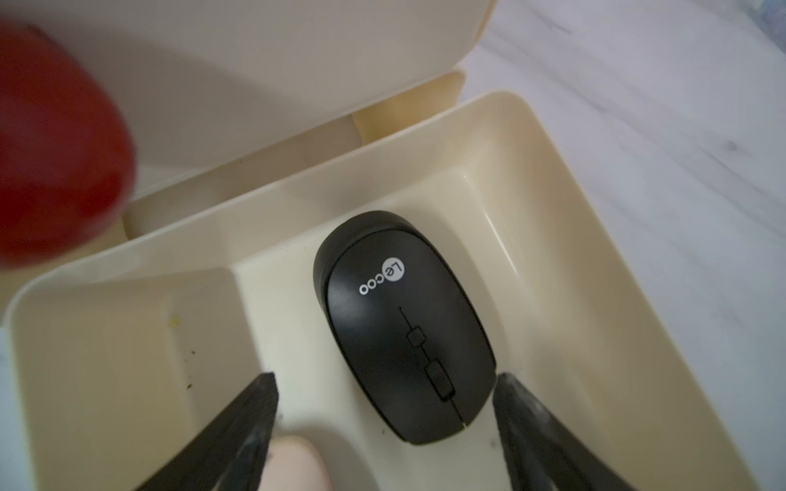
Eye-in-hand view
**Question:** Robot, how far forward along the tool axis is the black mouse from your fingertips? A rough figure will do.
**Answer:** ~23 mm

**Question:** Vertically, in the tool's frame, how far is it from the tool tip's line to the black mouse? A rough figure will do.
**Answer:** up: 11 mm

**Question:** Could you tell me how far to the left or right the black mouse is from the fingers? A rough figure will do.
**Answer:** right: 7 mm

